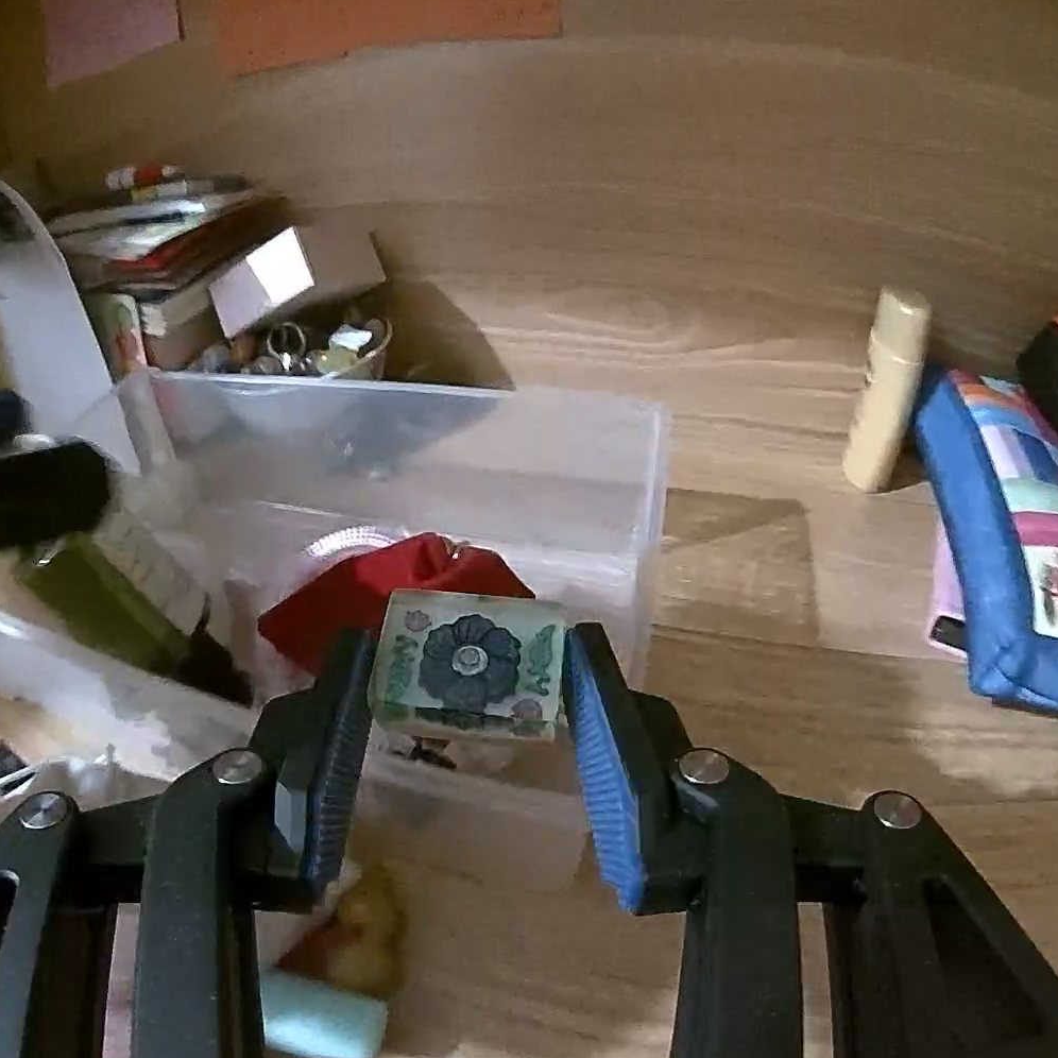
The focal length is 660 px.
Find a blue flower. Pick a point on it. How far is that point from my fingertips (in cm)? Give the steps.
Where the fingertips would meet: pixel (470, 664), depth: about 12.9 cm
Blue flower: pixel (471, 660), depth: about 11.9 cm
Ahead = object depth - fingertip depth = 11.9 - 12.9 = -1.0 cm
Right of the fingertips: about 0.0 cm
Down from the fingertips: about -0.4 cm
Straight-line distance = sqrt(ahead^2 + right^2 + down^2) = sqrt((-1.0)^2 + 0.0^2 + (-0.4)^2) = 1.1 cm
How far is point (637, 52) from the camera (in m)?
0.256
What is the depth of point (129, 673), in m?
0.153
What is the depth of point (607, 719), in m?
0.089
